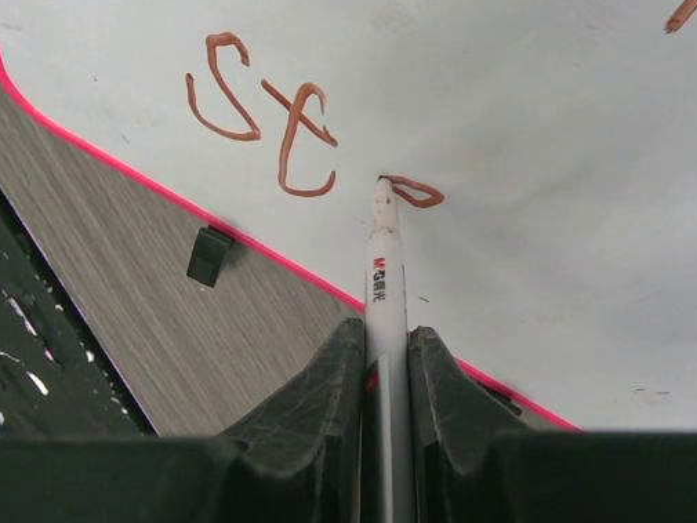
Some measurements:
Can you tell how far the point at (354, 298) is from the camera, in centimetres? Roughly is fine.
~26 centimetres.
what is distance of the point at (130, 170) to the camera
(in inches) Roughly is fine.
~10 inches.
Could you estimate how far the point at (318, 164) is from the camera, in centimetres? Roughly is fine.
~20 centimetres.
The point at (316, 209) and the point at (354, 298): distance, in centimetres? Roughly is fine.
~5 centimetres.
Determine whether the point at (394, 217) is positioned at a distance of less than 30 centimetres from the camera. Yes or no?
Yes.
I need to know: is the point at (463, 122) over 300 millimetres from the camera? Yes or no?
No.
